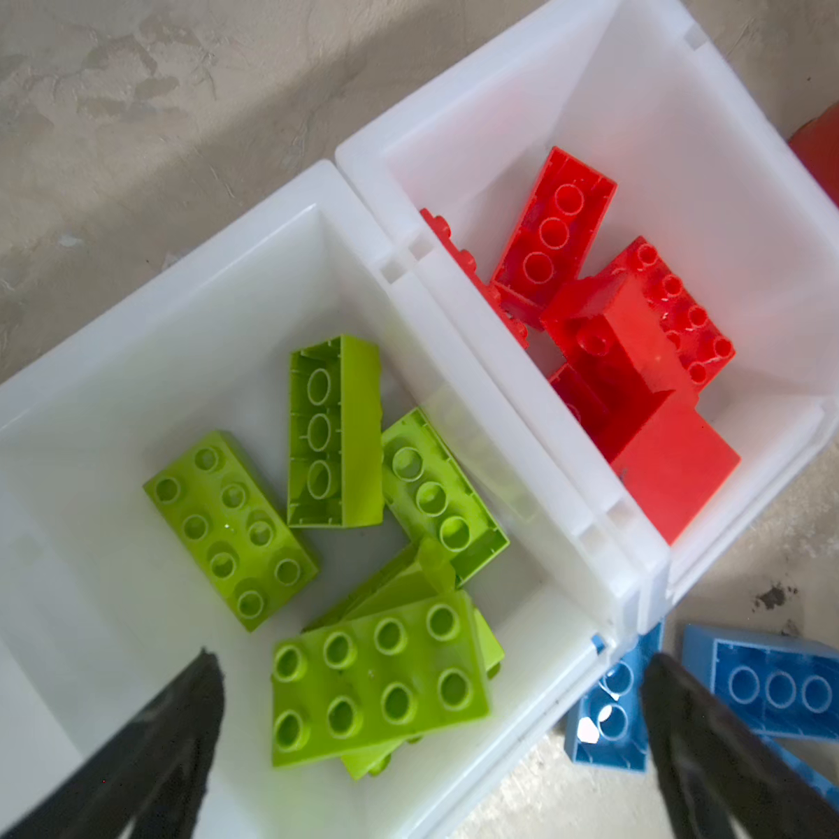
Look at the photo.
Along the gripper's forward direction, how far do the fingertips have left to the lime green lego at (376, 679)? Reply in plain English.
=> The approach depth from the fingertips to the lime green lego at (376, 679) is about 2.6 cm.
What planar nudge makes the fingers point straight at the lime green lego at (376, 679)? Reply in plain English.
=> Relative to where the gripper currently aims, the lime green lego at (376, 679) lies 1.5 cm left and 3.8 cm down.
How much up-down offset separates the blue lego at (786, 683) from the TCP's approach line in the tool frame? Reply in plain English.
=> On the wrist cam picture, the blue lego at (786, 683) is away from where the fingers aim, vertically, by 9.2 cm down.
